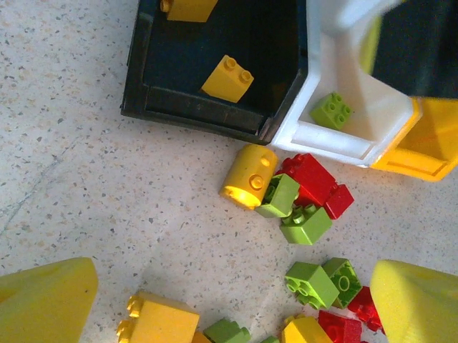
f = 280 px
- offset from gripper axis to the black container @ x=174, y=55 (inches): left: 2, then up: 2
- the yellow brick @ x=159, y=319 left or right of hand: left
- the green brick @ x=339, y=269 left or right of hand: right
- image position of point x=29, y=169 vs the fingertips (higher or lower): higher
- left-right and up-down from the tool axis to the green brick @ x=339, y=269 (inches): right: 4, then down: 5
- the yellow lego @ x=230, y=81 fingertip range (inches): 7
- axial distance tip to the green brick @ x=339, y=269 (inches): 5
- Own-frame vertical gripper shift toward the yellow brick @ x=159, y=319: down
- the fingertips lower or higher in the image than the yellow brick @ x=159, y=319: higher
